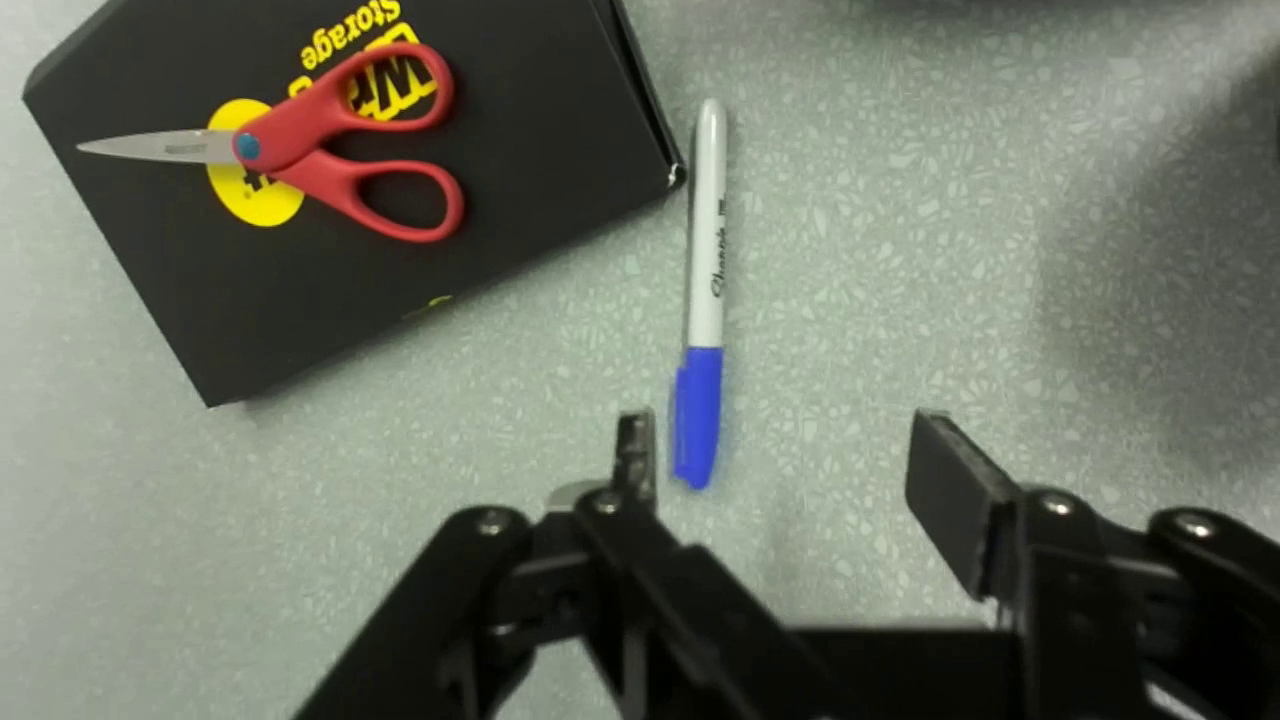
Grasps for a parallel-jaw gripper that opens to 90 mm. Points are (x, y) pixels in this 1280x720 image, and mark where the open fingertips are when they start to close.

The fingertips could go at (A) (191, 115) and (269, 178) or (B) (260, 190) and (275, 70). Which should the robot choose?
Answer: B

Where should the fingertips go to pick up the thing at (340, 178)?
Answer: [[245, 87], [285, 210]]

